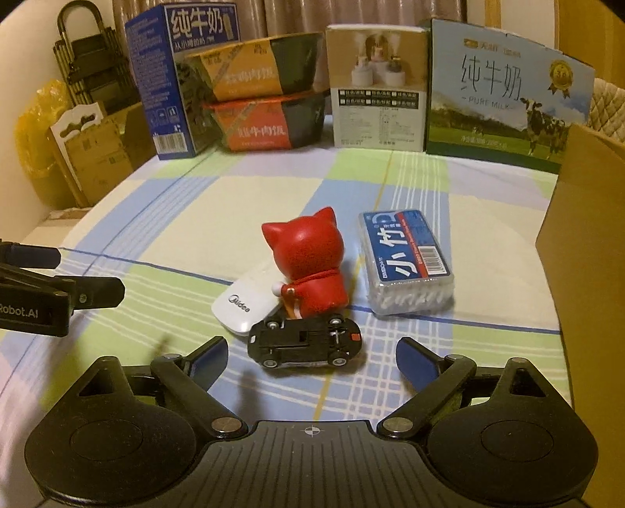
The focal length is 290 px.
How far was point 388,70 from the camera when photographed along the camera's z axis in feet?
0.965

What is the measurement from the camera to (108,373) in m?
0.068

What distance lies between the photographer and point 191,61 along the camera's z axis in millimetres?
295

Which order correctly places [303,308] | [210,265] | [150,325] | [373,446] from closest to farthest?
1. [373,446]
2. [303,308]
3. [150,325]
4. [210,265]

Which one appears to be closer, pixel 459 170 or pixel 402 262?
pixel 402 262

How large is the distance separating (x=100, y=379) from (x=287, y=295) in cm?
12.3

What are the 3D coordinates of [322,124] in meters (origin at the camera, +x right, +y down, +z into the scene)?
(0.016, -0.215, 0.394)

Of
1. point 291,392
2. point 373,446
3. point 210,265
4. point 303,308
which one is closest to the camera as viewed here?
point 373,446

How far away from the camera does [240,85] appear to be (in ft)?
1.065

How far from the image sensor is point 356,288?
0.207 metres

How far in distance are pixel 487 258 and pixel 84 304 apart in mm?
289

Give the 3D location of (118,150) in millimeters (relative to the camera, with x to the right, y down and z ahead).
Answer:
(-690, -429, 811)

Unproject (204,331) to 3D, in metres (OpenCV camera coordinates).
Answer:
(-0.075, 0.043, 0.191)

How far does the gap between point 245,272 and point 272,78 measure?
0.259m

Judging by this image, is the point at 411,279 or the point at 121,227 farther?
the point at 121,227

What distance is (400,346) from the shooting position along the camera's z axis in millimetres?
125

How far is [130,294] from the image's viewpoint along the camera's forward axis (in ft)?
0.728

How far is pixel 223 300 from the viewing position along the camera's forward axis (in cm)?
19.2

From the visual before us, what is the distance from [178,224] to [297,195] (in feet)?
0.435

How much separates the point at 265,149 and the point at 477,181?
297mm

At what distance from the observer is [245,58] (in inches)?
11.27

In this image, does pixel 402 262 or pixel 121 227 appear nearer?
pixel 402 262

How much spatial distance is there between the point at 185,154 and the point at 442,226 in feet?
1.313
